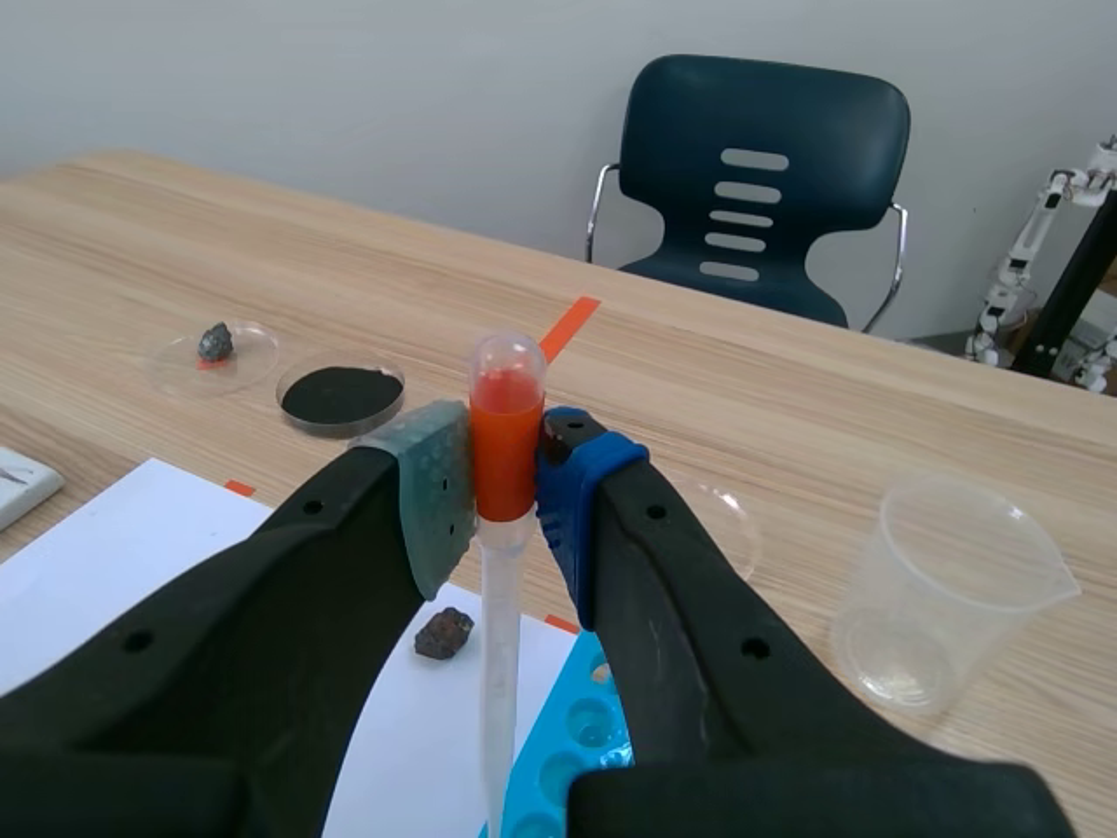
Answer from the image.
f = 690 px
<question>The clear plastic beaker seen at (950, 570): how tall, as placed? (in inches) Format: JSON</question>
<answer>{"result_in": 3.7}</answer>
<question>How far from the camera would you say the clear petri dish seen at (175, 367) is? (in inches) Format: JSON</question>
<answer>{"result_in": 20.0}</answer>
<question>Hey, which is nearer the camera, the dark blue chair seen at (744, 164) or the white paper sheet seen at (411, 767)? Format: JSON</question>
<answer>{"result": "white paper sheet"}</answer>
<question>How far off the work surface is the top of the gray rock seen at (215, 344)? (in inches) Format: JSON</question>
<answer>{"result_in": 0.8}</answer>
